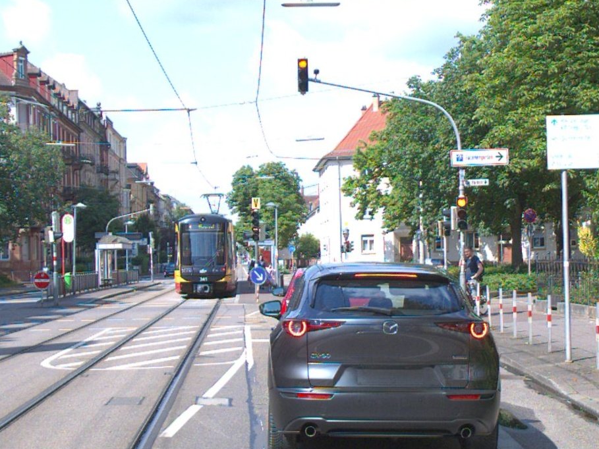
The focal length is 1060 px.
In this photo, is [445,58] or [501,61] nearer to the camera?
[501,61]

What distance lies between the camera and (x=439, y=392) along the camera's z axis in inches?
296

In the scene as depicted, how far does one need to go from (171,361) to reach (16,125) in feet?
206

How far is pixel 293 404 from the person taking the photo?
7.68 m

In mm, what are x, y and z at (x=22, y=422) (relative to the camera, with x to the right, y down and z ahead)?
(-2741, 1867, 10582)

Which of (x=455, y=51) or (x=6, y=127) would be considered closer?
(x=455, y=51)

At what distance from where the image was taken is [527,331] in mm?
21655

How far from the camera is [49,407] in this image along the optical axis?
38.0 ft

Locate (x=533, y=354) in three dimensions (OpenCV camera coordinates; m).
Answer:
(3.77, 2.00, 16.97)

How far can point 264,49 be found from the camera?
815 inches

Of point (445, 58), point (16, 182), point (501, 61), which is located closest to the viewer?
point (501, 61)

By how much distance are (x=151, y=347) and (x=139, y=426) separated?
9.67 m

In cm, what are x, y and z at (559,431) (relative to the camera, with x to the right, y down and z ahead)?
(249, 189, 1002)

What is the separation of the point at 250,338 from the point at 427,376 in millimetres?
14202

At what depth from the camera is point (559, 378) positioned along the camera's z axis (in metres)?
13.9

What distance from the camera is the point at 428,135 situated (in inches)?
1867

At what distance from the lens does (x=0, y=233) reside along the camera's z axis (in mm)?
75398

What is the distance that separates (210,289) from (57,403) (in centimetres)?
3250

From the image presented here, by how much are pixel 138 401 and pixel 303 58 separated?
1682cm

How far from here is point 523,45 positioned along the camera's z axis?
34.1 meters

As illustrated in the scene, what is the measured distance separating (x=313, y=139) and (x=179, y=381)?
4936cm

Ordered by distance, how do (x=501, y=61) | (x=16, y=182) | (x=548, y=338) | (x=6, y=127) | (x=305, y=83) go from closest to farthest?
(x=548, y=338)
(x=305, y=83)
(x=501, y=61)
(x=16, y=182)
(x=6, y=127)

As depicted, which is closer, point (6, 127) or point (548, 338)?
point (548, 338)
